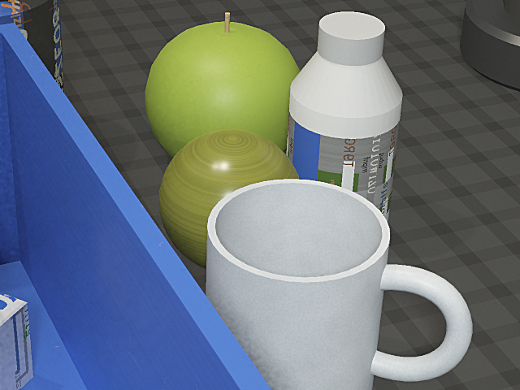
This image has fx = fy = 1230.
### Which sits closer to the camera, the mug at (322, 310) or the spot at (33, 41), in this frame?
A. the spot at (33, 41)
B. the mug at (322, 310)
B. the mug at (322, 310)

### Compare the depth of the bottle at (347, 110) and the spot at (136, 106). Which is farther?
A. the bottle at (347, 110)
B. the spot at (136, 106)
B. the spot at (136, 106)

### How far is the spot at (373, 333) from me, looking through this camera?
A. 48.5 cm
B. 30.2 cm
A. 48.5 cm

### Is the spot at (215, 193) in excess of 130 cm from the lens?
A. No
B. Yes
A. No

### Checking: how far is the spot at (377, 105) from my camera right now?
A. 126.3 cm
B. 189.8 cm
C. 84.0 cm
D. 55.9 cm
D. 55.9 cm

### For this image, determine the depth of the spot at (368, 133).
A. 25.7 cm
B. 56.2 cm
B. 56.2 cm

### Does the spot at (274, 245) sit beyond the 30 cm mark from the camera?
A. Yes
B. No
A. Yes

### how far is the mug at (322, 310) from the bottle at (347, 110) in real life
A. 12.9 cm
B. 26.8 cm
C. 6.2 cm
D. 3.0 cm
A. 12.9 cm

